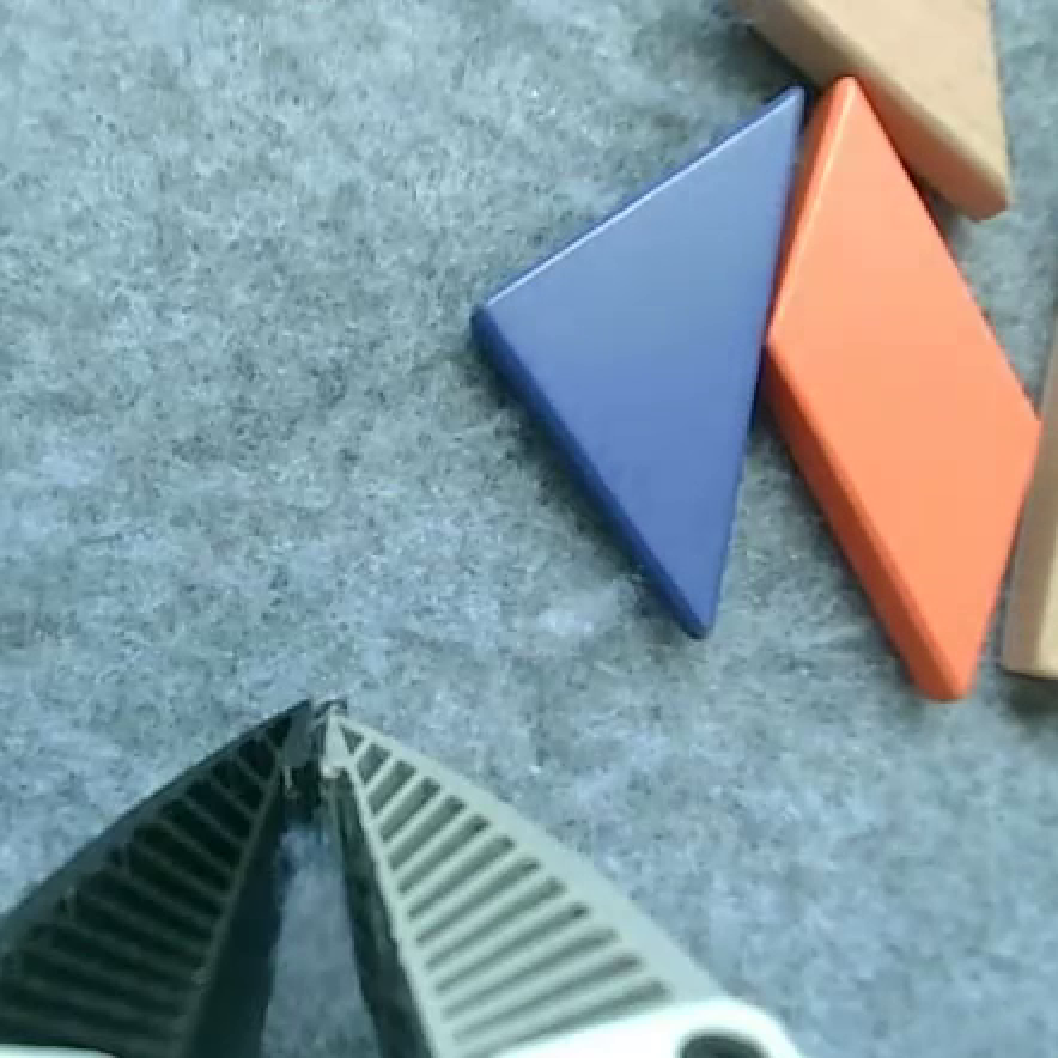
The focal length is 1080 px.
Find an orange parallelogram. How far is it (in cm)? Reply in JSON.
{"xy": [898, 396], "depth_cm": 12.7}
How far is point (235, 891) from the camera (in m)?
0.10
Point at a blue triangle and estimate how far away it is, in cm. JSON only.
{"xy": [659, 396], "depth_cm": 12.4}
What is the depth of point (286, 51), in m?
0.13
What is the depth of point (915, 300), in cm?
12.7
